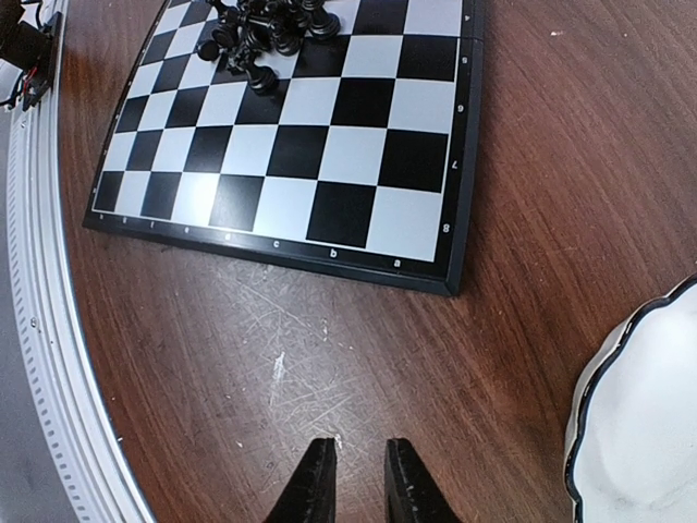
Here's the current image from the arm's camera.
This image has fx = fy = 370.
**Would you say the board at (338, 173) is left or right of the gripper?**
left

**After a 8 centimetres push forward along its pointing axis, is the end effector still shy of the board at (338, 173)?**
yes

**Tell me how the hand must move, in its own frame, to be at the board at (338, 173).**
left by 1.0 centimetres, up by 5.2 centimetres, forward by 12.3 centimetres

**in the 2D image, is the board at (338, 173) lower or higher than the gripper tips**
higher

